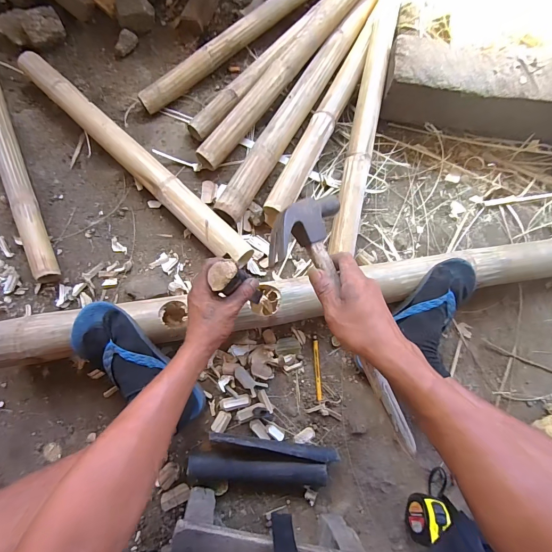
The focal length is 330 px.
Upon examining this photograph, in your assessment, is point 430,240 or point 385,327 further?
point 430,240

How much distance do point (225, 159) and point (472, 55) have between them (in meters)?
0.532

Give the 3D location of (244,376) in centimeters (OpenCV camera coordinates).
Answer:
(-6.1, 18.5, 59.5)

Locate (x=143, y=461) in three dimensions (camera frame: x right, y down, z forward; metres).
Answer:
(-0.128, 0.179, 0.304)

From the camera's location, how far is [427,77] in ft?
2.151

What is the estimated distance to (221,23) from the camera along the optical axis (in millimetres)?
789

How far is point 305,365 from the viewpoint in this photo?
0.622 metres

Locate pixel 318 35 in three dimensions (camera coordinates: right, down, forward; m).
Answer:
(0.087, -0.511, 0.711)

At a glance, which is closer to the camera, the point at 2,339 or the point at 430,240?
the point at 2,339

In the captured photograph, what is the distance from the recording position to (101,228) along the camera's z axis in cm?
64.6

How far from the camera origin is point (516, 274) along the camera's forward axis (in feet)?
2.109

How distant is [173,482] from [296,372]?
29.2 cm

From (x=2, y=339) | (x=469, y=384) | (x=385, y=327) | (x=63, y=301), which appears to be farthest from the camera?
(x=469, y=384)

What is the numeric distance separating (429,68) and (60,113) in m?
0.789

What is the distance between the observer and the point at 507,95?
66.8 cm

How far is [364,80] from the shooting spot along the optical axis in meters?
0.694

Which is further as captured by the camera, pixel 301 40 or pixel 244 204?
pixel 301 40

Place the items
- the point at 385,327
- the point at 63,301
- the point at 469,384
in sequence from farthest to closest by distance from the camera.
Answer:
the point at 469,384 > the point at 63,301 > the point at 385,327

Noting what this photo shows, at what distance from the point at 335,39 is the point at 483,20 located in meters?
0.393

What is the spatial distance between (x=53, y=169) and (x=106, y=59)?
30.6cm

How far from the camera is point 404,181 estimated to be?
75.0 cm

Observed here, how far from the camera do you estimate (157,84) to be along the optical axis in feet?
2.289

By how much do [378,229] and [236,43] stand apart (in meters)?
0.518
